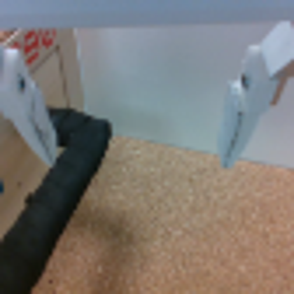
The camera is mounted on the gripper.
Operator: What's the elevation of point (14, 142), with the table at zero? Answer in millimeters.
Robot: 133 millimeters.
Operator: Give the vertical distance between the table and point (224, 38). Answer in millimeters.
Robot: 161 millimeters.
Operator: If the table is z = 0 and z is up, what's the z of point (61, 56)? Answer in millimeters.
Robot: 163 millimeters.
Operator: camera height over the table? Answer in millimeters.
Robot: 349 millimeters.
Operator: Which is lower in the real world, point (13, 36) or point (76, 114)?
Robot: Point (76, 114).
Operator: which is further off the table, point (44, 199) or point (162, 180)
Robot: Point (44, 199).
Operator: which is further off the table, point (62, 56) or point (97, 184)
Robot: Point (62, 56).
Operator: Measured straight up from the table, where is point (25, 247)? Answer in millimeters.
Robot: 153 millimeters.
